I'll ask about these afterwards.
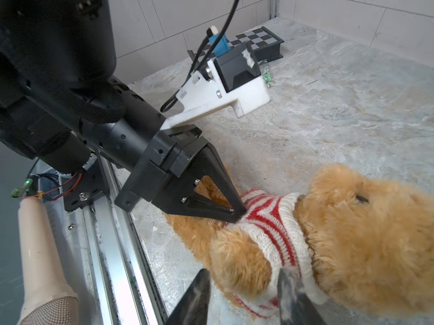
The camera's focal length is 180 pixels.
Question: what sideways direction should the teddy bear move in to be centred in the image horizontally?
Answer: left

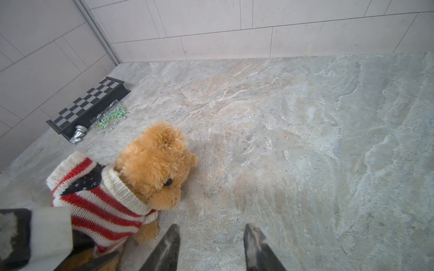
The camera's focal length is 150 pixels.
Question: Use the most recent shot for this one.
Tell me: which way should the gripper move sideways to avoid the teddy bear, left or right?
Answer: right

